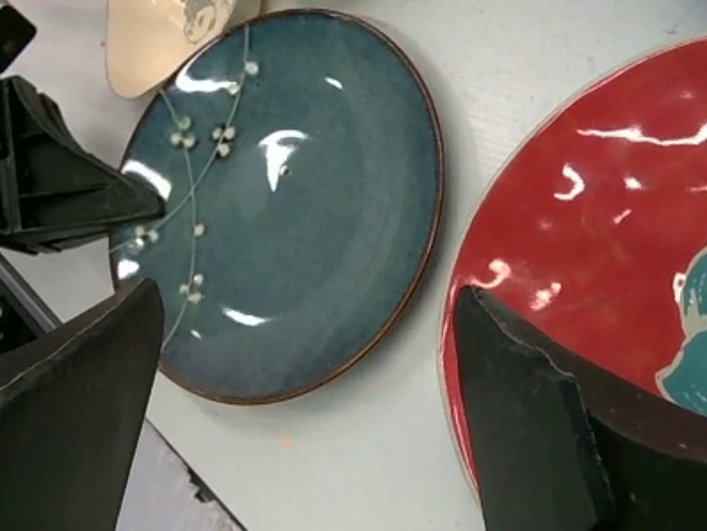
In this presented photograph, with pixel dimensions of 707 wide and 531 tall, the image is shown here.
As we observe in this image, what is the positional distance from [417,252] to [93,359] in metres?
0.223

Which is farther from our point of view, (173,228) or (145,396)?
(173,228)

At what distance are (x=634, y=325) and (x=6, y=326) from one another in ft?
1.614

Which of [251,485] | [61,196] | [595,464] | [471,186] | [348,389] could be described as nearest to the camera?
[595,464]

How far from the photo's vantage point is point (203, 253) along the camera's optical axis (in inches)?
15.91

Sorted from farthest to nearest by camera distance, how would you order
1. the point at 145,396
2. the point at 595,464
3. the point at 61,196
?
the point at 61,196
the point at 145,396
the point at 595,464

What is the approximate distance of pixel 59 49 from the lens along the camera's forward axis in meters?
0.622

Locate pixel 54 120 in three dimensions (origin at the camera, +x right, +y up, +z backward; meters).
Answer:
(-0.186, 0.090, -0.423)

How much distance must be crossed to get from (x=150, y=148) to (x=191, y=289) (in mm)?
95

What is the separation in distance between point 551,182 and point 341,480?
17.4cm

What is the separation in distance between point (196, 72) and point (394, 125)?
0.143m

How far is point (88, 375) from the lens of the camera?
106 millimetres

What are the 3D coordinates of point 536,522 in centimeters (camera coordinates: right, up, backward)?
(2.4, -3.3, -9.4)

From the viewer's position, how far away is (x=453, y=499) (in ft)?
0.996

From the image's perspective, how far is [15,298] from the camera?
57.7cm

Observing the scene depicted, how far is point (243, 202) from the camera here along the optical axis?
0.398 meters

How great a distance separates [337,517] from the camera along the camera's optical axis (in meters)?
0.340

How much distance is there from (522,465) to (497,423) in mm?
14

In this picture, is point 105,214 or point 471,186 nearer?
point 471,186

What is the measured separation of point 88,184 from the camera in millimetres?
406

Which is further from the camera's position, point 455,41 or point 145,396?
point 455,41

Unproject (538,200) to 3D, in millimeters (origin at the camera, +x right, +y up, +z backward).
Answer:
(73, 26, -276)

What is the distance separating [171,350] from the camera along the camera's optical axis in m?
0.394
